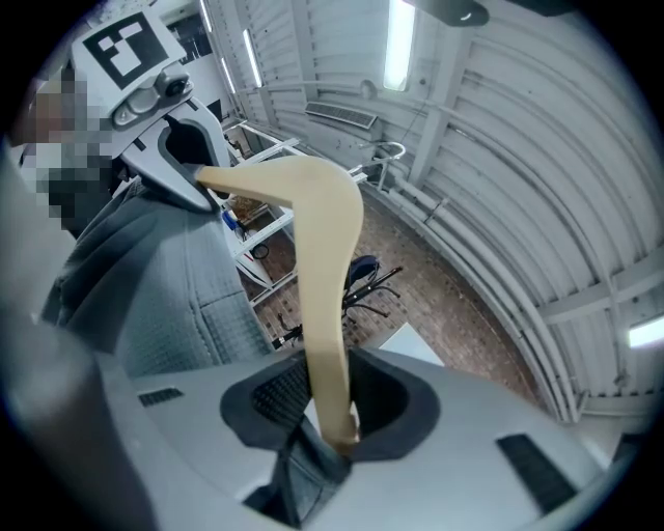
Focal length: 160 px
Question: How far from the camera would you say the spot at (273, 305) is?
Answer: 1.33 meters

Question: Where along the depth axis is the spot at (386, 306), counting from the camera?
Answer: 1.28 meters

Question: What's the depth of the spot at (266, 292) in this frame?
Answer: 1.28 meters

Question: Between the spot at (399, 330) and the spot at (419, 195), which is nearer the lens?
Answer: the spot at (399, 330)

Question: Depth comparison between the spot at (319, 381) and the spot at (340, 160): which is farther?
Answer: the spot at (340, 160)

